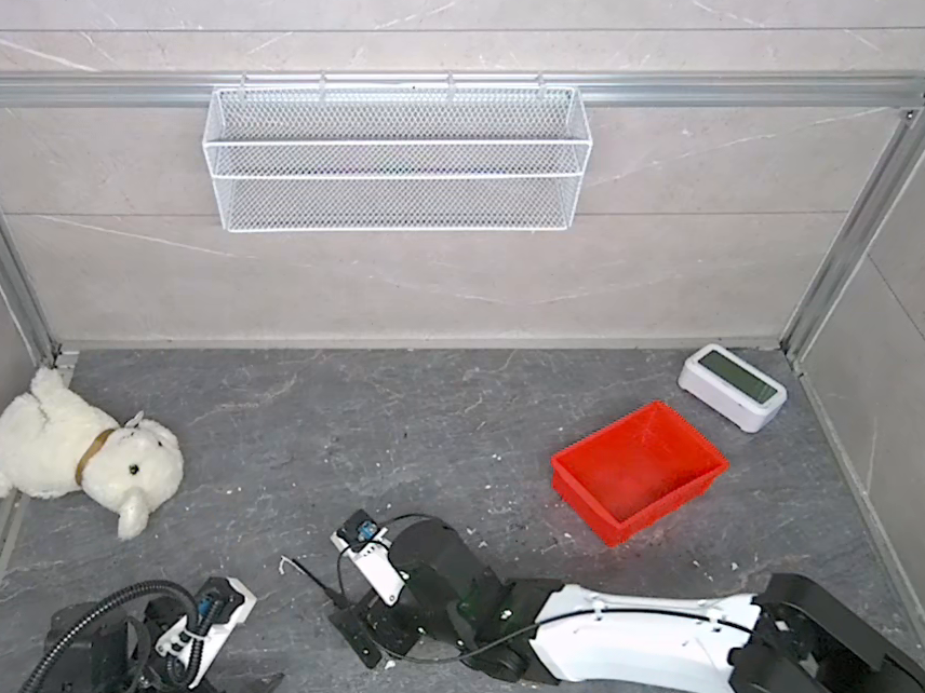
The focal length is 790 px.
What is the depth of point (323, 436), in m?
1.123
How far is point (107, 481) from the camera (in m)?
0.992
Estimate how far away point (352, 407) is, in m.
1.159
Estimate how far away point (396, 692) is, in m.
0.888
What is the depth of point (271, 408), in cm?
115.9
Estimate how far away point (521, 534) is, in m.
1.022
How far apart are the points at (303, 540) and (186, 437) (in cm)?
24.9
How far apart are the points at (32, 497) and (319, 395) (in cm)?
41.3
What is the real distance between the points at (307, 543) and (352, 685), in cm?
19.5
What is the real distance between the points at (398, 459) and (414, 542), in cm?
40.4
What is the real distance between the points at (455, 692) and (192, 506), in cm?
41.6
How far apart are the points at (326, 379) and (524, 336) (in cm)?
32.8
